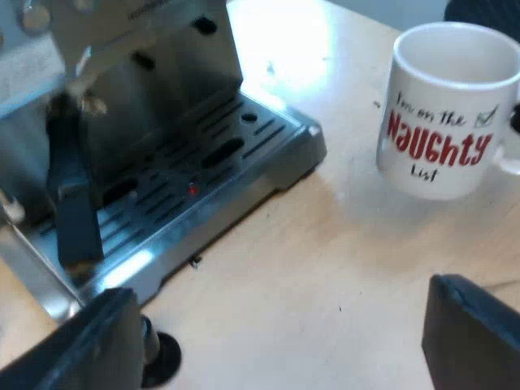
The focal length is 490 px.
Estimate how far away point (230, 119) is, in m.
0.534
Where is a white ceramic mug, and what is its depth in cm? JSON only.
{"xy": [443, 114], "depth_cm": 30.3}
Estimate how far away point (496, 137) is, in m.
0.320
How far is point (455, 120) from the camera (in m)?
0.304
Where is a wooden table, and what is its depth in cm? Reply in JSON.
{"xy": [325, 268], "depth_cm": 47.5}
